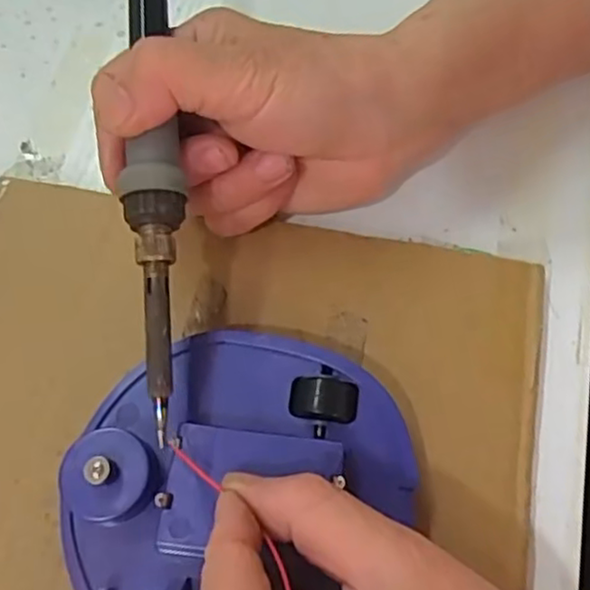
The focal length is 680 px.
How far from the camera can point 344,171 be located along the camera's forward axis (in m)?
0.247

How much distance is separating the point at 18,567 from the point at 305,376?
0.113m

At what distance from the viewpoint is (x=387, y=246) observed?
271mm

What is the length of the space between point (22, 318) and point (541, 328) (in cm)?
19.6

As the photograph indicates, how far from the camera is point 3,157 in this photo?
29.8cm

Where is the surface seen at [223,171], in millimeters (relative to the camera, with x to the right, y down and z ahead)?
(-25, -44, 238)

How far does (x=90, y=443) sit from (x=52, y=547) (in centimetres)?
4.4

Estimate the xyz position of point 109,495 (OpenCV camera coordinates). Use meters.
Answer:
(-0.056, 0.061, 0.214)

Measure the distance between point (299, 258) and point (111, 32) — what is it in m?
0.154

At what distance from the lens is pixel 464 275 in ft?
0.858

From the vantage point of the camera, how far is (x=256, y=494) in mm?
192

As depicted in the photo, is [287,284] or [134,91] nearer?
[134,91]

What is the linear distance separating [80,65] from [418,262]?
0.182 m

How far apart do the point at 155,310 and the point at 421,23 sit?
14.1cm

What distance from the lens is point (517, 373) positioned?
0.246 metres

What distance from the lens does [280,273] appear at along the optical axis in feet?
0.866

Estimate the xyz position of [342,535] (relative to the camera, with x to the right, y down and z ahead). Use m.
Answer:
(0.013, 0.063, 0.183)

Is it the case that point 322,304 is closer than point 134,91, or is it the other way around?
point 134,91

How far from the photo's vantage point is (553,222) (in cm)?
27.6

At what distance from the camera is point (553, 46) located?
26.3 cm
